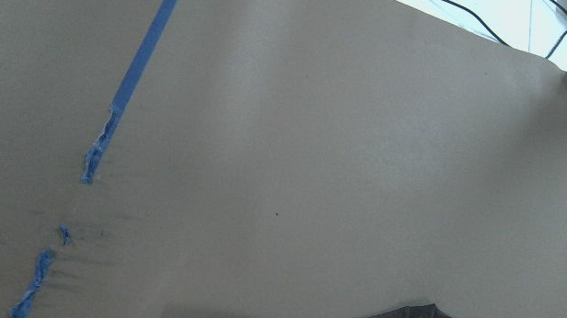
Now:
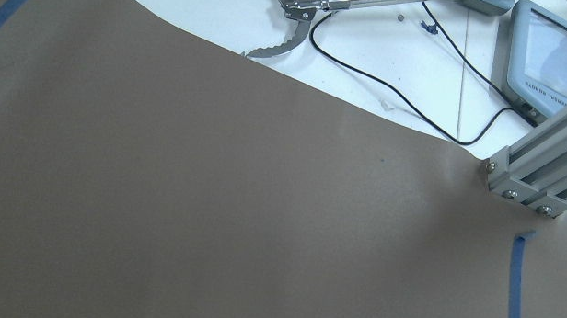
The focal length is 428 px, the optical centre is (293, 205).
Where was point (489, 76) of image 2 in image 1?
out of view
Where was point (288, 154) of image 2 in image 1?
[414, 70]
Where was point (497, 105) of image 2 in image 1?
[564, 25]
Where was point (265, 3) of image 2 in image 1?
out of view
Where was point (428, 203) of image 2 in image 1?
[524, 108]
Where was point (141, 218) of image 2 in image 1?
[317, 121]
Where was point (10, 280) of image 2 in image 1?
[242, 165]
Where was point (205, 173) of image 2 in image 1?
[355, 86]
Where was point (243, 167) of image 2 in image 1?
[382, 81]
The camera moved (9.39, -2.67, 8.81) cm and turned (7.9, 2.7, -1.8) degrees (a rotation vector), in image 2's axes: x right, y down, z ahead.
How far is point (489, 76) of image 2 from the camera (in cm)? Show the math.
Match in image 1: out of view, so can't triangulate
Depth: about 58.5 cm
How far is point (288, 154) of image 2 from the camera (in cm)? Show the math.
Match in image 1: (414, 70)
Lens distortion: small
Without the rotation = (414, 70) rotated by (-7.9, -2.7, 1.8) degrees = (392, 137)
Disparity in x = 392 - 288 = 104 px
Pixels from centre = 392 - 293 = 99 px
Depth = (focal length * move right - pixels from centre * move ahead) / disparity = (428 * 9.39 - 99 * 8.81) / 104 = (4018.92 - 872.19) / 104 = 3146.73 / 104 = 30.3 cm
